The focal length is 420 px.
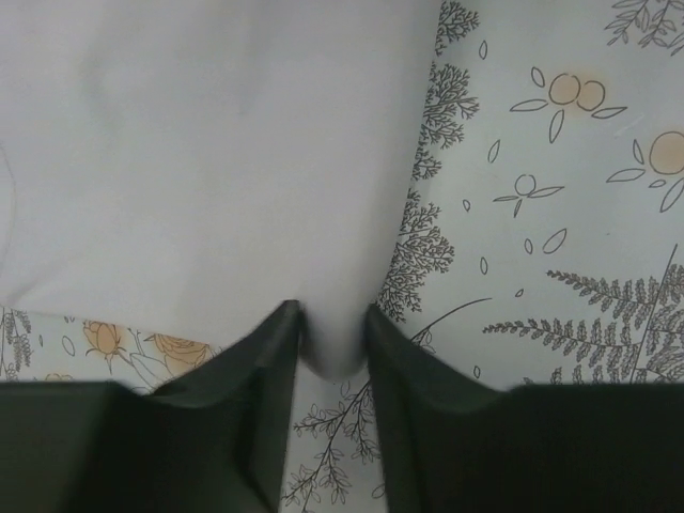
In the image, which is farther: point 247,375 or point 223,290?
point 223,290

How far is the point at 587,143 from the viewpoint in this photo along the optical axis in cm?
13.1

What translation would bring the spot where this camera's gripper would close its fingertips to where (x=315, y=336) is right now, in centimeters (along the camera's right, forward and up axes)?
(-0.5, 0.3, -0.9)

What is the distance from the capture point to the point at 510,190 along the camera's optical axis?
137 millimetres

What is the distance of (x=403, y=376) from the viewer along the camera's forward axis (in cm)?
8.2

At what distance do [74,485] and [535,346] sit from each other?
0.462ft

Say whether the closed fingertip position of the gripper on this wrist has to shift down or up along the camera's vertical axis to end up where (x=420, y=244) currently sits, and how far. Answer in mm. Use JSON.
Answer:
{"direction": "up", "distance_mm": 24}

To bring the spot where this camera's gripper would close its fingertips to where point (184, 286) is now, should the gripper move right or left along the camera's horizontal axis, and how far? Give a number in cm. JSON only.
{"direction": "left", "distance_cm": 5.7}

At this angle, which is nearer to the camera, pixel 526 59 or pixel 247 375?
pixel 247 375

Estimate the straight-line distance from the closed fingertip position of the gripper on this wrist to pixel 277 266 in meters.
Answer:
0.03

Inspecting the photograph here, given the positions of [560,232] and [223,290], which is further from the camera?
[223,290]

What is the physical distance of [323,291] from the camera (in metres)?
0.15

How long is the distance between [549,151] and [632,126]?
2.4cm

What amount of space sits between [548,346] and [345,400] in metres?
0.07

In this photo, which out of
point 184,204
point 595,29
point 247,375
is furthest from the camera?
point 184,204

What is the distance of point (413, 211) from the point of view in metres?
0.14

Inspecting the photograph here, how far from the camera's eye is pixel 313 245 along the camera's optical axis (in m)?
0.15

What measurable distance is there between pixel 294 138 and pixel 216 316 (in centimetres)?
7.4

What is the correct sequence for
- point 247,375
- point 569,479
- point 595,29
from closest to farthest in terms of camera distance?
point 569,479 < point 247,375 < point 595,29

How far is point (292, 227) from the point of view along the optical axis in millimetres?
150

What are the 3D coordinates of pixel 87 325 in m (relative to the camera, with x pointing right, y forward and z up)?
(-0.109, 0.184, -0.029)

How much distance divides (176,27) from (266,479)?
0.16 meters

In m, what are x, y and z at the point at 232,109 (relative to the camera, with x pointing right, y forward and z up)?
(-0.037, 0.151, 0.055)

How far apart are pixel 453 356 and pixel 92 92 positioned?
17.0cm

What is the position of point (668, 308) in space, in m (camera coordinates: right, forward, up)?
(0.105, 0.129, -0.015)

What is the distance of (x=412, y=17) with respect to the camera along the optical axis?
0.13m

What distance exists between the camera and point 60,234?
174 millimetres
